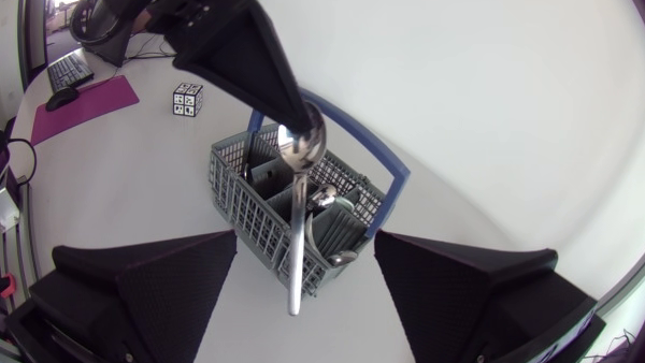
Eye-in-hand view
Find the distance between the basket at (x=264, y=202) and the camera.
approx. 25.9 cm
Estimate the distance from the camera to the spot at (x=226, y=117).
approx. 55.4 cm
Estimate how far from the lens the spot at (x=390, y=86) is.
approx. 67.3 cm
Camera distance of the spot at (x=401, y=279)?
approx. 9.1 cm
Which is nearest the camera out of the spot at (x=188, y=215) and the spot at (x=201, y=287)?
the spot at (x=201, y=287)
